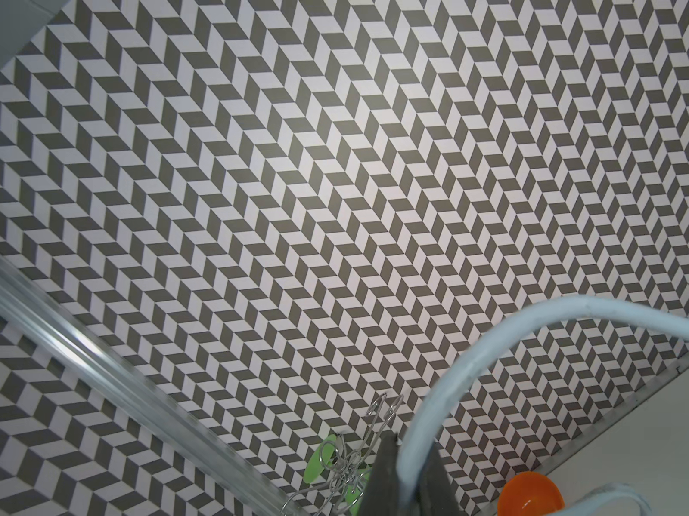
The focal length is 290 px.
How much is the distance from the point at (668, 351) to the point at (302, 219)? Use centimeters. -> Best guess: 67.9 centimeters.
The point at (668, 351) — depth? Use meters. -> 0.440 meters, roughly.
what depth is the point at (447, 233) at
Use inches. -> Looks like 16.3 inches.
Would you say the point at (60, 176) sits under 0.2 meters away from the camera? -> no
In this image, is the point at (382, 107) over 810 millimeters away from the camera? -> no
